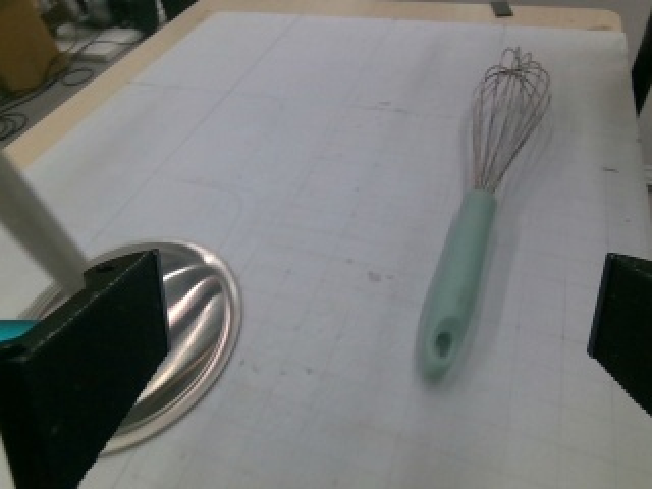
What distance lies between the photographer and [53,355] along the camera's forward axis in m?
0.06

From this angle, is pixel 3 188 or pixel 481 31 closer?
pixel 3 188

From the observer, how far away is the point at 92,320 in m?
0.07

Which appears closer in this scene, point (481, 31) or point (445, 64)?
point (445, 64)

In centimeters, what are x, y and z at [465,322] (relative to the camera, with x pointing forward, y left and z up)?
(23.5, -7.5, -4.2)

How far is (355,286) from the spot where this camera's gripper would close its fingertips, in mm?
167

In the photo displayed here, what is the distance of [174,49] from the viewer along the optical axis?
1.767 ft

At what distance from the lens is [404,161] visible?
0.35 meters

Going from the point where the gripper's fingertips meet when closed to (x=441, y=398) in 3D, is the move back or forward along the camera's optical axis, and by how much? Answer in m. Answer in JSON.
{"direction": "forward", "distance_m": 0.113}

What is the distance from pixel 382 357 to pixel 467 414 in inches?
2.07

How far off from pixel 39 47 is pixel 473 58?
210.6cm

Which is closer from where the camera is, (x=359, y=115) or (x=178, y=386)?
(x=178, y=386)

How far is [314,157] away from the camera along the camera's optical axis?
369 millimetres

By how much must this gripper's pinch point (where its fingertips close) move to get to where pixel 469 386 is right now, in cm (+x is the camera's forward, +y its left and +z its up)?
(11.6, -6.3, -6.7)

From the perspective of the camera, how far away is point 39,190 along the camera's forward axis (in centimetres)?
38.3

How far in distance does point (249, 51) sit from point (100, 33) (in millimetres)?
2098

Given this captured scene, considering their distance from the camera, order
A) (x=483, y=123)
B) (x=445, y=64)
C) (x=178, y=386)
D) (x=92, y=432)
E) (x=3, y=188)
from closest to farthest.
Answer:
1. (x=92, y=432)
2. (x=3, y=188)
3. (x=178, y=386)
4. (x=483, y=123)
5. (x=445, y=64)

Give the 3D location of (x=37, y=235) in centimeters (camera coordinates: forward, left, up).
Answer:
(20.3, 13.1, 0.4)

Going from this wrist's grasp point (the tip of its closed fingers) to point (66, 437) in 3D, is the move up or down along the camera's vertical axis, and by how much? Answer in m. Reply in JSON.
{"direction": "down", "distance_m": 0.020}

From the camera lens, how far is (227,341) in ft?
0.85

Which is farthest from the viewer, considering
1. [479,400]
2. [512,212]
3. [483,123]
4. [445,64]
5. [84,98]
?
[84,98]

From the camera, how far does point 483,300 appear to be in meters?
0.26

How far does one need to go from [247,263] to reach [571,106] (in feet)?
1.01

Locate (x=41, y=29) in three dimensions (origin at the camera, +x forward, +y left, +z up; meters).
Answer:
(1.886, 1.206, 0.913)

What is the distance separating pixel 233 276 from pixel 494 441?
18.0cm

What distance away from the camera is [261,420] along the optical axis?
23.0 centimetres

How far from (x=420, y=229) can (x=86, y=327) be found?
25.8cm
